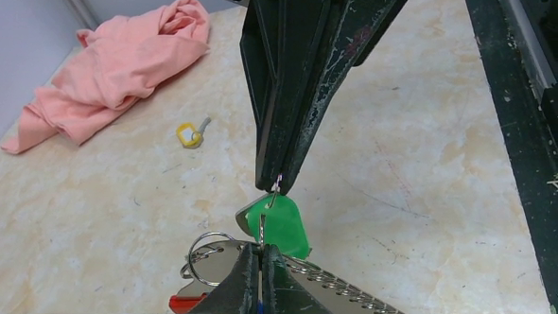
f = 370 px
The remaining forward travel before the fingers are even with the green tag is 12 millimetres.
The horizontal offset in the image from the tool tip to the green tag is 9 millimetres to the right.
